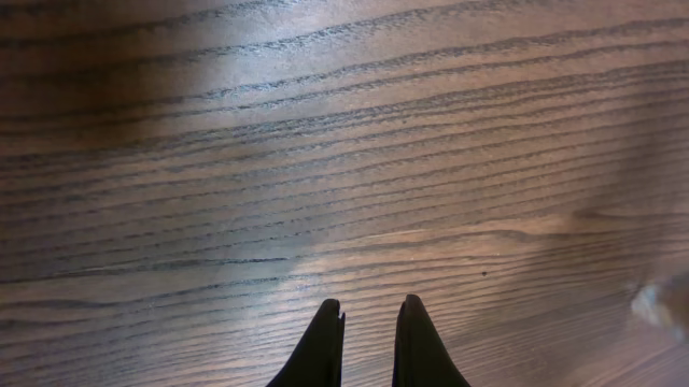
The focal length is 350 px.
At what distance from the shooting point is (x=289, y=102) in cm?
11.9

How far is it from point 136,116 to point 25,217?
44 mm

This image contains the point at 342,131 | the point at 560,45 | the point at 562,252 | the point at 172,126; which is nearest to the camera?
the point at 172,126

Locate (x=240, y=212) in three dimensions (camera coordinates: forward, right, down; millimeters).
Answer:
(127, -38, 6)

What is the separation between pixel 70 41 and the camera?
92 millimetres

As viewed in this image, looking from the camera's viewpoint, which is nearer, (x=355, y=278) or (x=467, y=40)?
(x=467, y=40)

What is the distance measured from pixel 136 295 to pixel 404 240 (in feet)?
0.357

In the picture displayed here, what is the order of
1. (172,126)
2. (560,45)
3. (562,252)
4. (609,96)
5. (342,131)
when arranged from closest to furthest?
(172,126), (342,131), (560,45), (609,96), (562,252)

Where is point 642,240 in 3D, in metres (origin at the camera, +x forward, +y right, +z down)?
(0.241, 0.206, 0.031)

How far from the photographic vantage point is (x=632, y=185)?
21.3 cm

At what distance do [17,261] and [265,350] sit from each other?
94 millimetres

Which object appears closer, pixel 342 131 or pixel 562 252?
pixel 342 131

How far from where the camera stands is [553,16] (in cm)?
14.6

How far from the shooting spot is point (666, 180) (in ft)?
0.736

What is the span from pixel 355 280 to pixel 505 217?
0.085 meters

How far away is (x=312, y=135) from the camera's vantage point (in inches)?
4.97

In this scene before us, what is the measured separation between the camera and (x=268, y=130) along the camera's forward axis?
12.0 cm

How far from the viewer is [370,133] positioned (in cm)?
13.4

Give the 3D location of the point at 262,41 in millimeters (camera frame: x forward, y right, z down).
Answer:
(109, -26, -48)

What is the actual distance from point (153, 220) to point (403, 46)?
4.18 inches

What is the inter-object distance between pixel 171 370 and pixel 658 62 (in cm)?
27.5

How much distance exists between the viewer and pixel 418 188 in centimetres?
15.2

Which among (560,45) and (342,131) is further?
(560,45)
